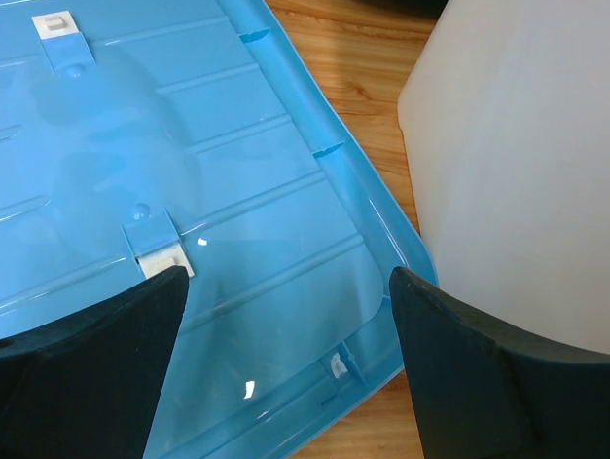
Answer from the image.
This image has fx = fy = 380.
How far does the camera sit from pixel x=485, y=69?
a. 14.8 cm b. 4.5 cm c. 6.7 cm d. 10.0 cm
a
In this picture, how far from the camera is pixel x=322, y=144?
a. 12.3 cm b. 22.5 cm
b
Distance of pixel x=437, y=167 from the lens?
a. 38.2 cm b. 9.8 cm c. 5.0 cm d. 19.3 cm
d
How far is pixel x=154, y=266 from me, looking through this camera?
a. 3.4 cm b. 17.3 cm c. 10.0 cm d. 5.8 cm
b
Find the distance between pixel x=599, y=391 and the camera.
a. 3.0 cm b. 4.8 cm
b
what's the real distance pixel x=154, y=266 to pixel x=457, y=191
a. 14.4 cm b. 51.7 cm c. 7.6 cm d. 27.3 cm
a
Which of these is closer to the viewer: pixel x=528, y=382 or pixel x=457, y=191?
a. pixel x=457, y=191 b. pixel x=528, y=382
b
